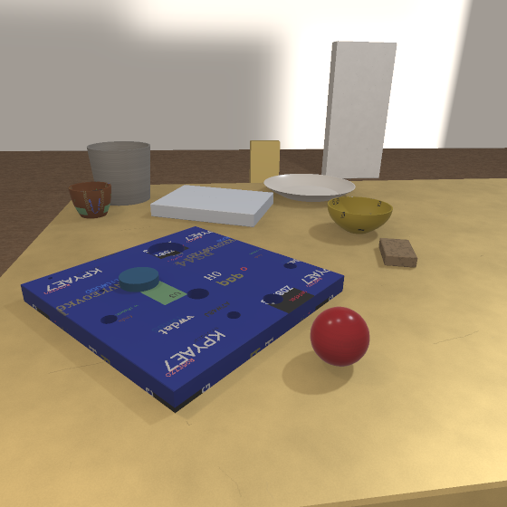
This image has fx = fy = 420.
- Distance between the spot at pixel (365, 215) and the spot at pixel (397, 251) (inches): 2.8
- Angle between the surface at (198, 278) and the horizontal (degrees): 0
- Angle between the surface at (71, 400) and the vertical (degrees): 90
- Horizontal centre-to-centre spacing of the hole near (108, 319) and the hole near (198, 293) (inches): 3.1
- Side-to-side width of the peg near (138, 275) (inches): 1.4
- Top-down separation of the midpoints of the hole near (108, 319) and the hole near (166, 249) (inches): 5.7
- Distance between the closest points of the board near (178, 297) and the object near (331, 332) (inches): 1.1
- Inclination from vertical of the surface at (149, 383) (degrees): 0
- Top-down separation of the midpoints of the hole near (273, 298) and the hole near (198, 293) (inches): 2.6
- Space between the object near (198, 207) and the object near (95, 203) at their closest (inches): 2.3
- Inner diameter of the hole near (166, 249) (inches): 1.6
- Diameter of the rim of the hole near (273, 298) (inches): 0.7
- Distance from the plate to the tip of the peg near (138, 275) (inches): 0.3
